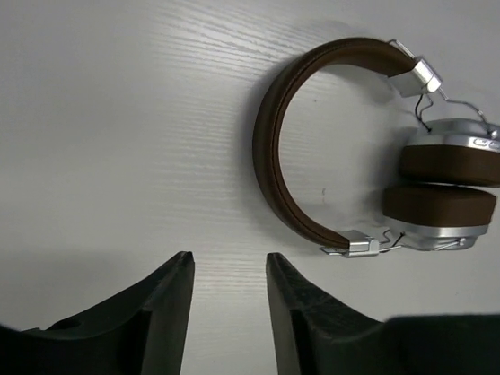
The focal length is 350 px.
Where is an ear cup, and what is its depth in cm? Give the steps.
Location: (427, 163)
Edges: (455, 184), (458, 146)
Span in the image = sqrt((458 - 455)^2 + (184 - 146)^2) = 38 px
True span: about 2.7 cm
Distance from the camera = focal length * true span / span in the image = 350 * 2.7 / 38 = 24.9 cm
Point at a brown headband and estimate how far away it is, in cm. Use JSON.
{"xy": [373, 54], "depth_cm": 24.1}
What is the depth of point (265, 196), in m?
0.26
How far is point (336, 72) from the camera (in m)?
0.27
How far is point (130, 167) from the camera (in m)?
0.23
